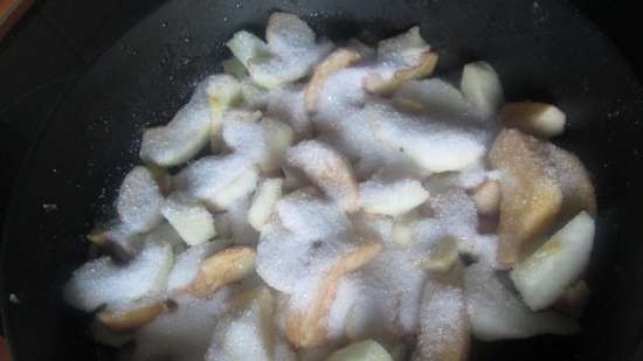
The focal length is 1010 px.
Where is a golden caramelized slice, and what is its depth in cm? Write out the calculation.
Pixel: (523, 193)
Edges: (521, 132), (524, 256)
Span in pixels = sqrt((524 - 521)^2 + (256 - 132)^2) = 124 px
Actual span ≈ 5.2 cm
Distance = focal length * actual span / span in pixels = 1010 * 5.2 / 124 = 42.4 cm
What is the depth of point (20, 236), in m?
0.432
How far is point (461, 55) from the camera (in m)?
0.498
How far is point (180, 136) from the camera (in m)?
0.484
